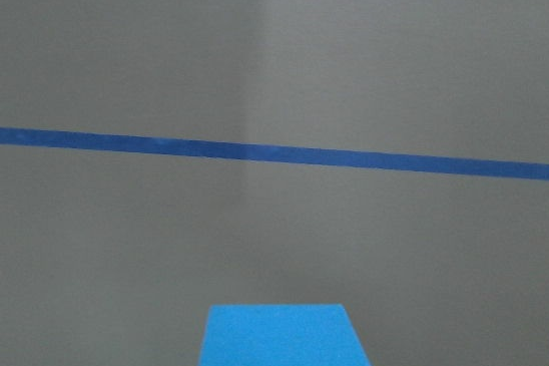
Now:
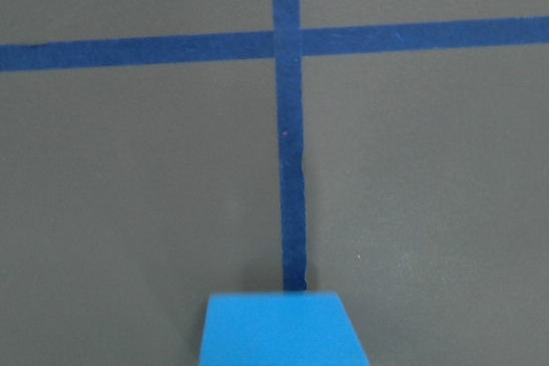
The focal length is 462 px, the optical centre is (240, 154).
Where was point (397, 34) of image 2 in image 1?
[21, 134]
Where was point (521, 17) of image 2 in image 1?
[101, 133]
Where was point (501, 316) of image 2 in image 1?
[92, 322]
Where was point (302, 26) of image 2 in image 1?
out of view
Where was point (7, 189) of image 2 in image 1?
out of view
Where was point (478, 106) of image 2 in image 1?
[74, 185]
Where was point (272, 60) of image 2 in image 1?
out of view
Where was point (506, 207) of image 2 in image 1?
[94, 251]
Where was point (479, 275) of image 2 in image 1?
[77, 294]
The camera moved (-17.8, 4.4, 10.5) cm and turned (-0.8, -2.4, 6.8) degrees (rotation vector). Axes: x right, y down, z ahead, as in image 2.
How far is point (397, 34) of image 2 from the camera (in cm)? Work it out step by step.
Same point in image 1: (21, 134)
Lens distortion: small
Corrected for the turn = (21, 134) rotated by (0.8, 2.4, -6.8) degrees = (43, 152)
Shift in x = 43 - 397 = -354 px
Pixels from centre = 43 - 240 = -197 px
Depth = (focal length * move right - pixels from centre * move ahead) / shift = (462 * (-17.8) - (-197) * 10.5) / (-354) = (-8223.6 - (-2068.5)) / (-354) = -6155.1 / (-354) = 17.4 cm
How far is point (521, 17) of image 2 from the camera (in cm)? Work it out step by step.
Same point in image 1: (101, 133)
Lens distortion: small
Corrected for the turn = (101, 133) rotated by (0.8, 2.4, -6.8) degrees = (120, 142)
Shift in x = 120 - 521 = -401 px
Pixels from centre = 120 - 240 = -120 px
Depth = (focal length * move right - pixels from centre * move ahead) / shift = (462 * (-17.8) - (-120) * 10.5) / (-401) = (-8223.6 - (-1260)) / (-401) = -6963.6 / (-401) = 17.4 cm
